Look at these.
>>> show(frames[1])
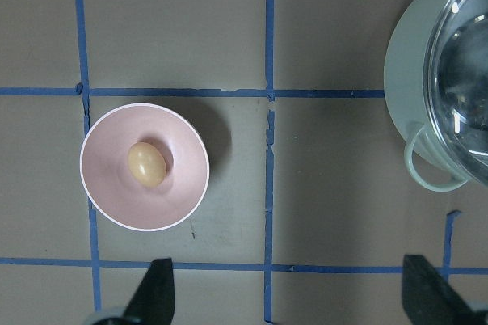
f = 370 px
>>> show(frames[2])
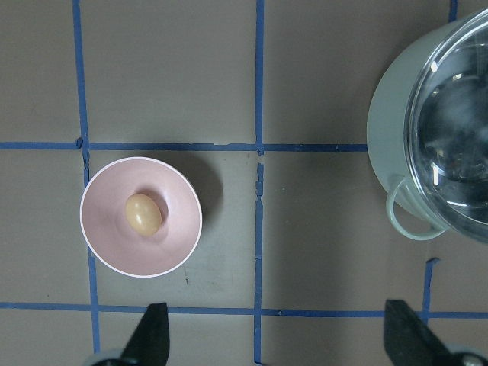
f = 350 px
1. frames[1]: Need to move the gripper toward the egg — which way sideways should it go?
Left.
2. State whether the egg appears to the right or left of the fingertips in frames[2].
Left.
